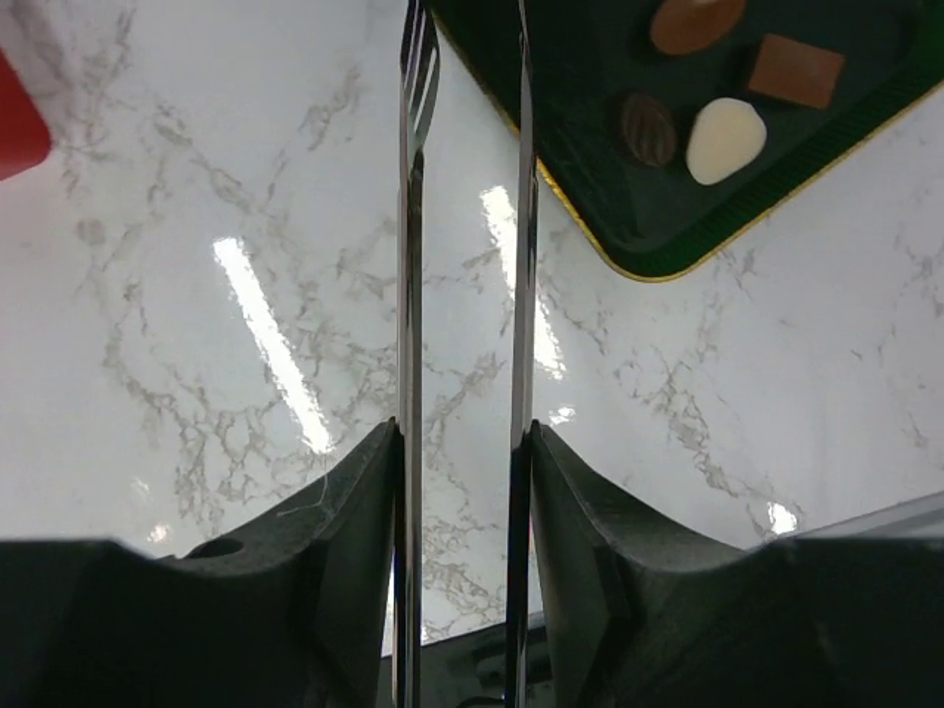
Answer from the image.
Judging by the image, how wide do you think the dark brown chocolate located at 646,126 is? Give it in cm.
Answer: 2.3
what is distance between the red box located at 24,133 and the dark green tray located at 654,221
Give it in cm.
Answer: 26.9
